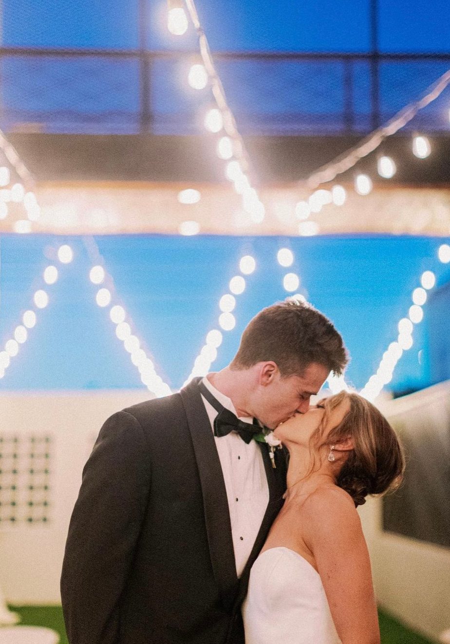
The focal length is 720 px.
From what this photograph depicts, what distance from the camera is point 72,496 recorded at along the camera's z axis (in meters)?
6.45

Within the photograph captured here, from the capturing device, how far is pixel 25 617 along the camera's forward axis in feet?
19.1

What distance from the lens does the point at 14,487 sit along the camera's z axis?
21.0ft

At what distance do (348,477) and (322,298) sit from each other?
12.0 feet

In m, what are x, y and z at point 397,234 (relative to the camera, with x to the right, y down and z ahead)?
(1.44, -0.73, 6.03)

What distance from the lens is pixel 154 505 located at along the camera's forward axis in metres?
1.74

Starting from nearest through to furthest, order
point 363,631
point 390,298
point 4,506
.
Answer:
point 363,631, point 390,298, point 4,506

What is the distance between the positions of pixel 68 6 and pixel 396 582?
500 cm

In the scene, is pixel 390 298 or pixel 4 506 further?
pixel 4 506

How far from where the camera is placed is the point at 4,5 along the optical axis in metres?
5.31

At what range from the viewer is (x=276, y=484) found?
1958 mm

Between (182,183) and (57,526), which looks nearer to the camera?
(182,183)

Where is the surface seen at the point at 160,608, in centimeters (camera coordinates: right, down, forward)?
(-15, 67, 170)

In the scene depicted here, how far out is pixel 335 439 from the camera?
2.01 metres

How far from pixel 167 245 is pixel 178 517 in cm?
456

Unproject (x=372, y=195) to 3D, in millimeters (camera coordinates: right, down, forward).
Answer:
(1203, -1034, 5895)

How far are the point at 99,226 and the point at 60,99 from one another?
1115 millimetres

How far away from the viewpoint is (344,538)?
174cm

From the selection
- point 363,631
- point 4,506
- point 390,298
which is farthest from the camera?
point 4,506

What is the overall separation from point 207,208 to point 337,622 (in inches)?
179

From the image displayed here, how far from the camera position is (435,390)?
191 inches

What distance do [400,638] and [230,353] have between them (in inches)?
94.4
